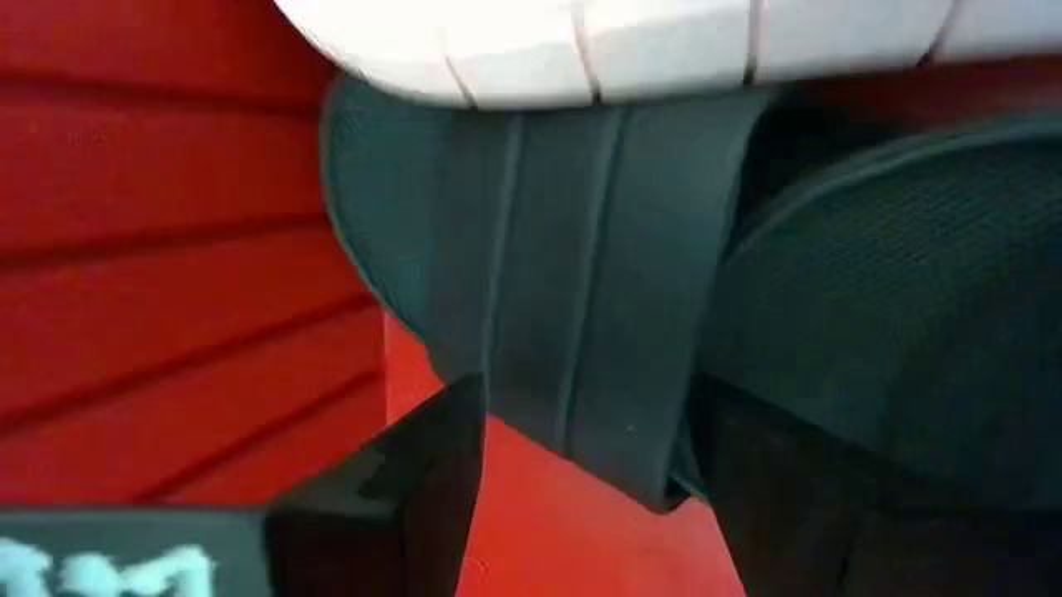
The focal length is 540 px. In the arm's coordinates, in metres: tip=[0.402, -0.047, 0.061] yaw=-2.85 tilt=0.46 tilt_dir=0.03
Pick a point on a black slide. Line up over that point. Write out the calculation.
Black slide: at (565, 315)
Spot straight below the gripper: (584, 392)
Error right in the picture: about -0.004 m
Error up in the picture: about 0.016 m
Picture right, in the arm's axes = (cos(yaw), sin(yaw)) = (cos(-2.85), sin(-2.85)) = (-0.958, -0.287)
Picture up, in the arm's axes = (-sin(yaw), cos(yaw)) = (0.287, -0.958)
Move = error right * picture right + error up * picture up = -0.004 * (-0.958, -0.287) + 0.016 * (0.287, -0.958) = (0.008, -0.014) m
New position = tip + move = (0.402, -0.047) + (0.008, -0.014) = (0.410, -0.061) m
Length of the move = sqrt(0.008^2 + (-0.014)^2) = 0.016 m
Lined up before the move (within 0.02 m)? 0.016 < 0.02, so yes
